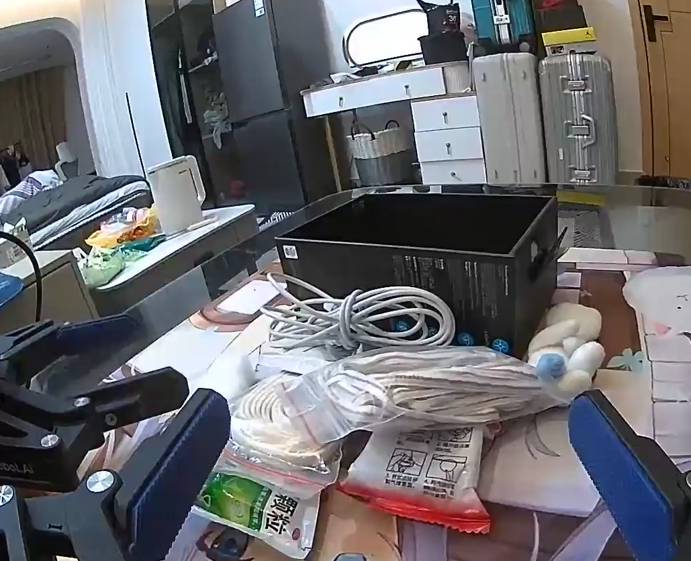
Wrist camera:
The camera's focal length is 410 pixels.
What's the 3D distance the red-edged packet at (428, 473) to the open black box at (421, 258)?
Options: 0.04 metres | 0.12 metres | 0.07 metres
0.12 metres
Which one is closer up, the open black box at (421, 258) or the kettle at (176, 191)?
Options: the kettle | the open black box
the open black box
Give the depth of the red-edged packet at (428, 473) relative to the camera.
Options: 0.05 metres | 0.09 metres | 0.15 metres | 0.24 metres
0.15 metres
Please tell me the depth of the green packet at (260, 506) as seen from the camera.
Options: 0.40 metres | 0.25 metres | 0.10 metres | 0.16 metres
0.16 metres
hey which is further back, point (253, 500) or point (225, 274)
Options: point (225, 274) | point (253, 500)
point (225, 274)
